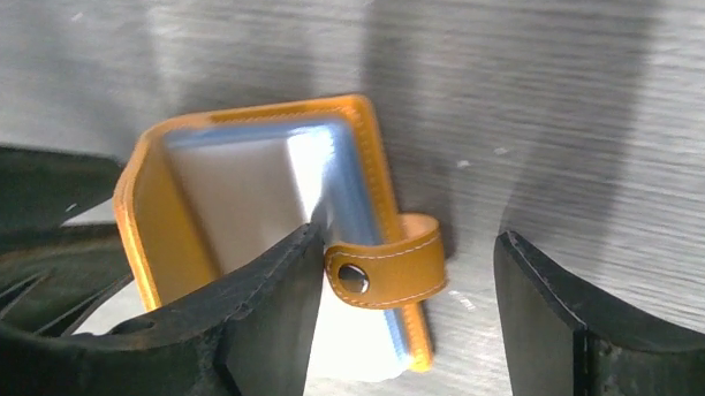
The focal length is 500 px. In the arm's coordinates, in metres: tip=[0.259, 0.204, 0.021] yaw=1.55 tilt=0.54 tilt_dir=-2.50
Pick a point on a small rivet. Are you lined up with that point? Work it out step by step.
Small rivet: pixel (353, 278)
Going straight down, the gripper lands at: (408, 241)
Offset right in the image ~ -0.013 m
Offset up in the image ~ -0.007 m
Image right, in the arm's axes = (cos(yaw), sin(yaw)) = (cos(1.55), sin(1.55)) = (0.021, 1.000)
Image up, in the arm's axes = (-sin(yaw), cos(yaw)) = (-1.000, 0.021)
Move = offset right * image right + offset up * image up = -0.013 * (0.021, 1.000) + (-0.007) * (-1.000, 0.021) = (0.007, -0.013) m
Target = tip + move = (0.259, 0.204) + (0.007, -0.013) = (0.266, 0.191) m
Length of the move = sqrt(0.007**2 + (-0.013)**2) = 0.015 m
Lined up (within 0.02 m)? 0.015 < 0.02, so yes
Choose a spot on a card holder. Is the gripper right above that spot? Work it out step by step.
Card holder: pixel (241, 172)
Going straight down, the gripper lands at: (408, 241)
Offset right in the image ~ -0.049 m
Offset up in the image ~ 0.019 m
Image right, in the arm's axes = (cos(yaw), sin(yaw)) = (cos(1.55), sin(1.55)) = (0.021, 1.000)
Image up, in the arm's axes = (-sin(yaw), cos(yaw)) = (-1.000, 0.021)
Move = offset right * image right + offset up * image up = -0.049 * (0.021, 1.000) + 0.019 * (-1.000, 0.021) = (-0.020, -0.049) m
Target = tip + move = (0.259, 0.204) + (-0.020, -0.049) = (0.239, 0.155) m
Length of the move = sqrt((-0.020)**2 + (-0.049)**2) = 0.053 m
Lined up (within 0.02 m)? 0.053 >= 0.02, so no
